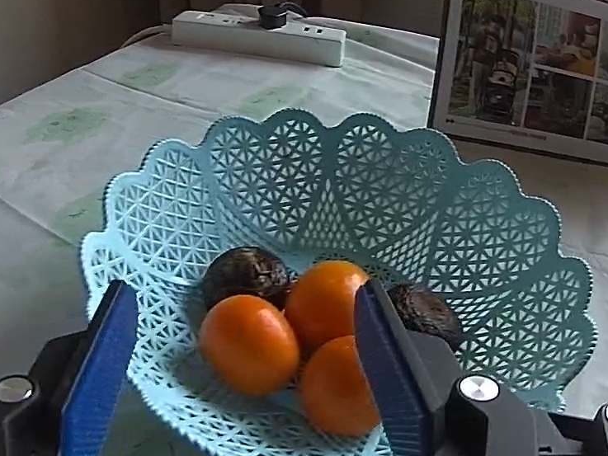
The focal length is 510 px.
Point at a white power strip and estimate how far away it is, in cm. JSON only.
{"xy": [259, 34], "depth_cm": 51.5}
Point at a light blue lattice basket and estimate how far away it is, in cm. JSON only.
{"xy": [411, 167], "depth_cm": 27.6}
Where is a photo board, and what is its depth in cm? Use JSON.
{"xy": [572, 74], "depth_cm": 35.7}
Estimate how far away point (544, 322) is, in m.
0.180
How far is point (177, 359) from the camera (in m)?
0.190
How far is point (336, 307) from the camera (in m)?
0.193
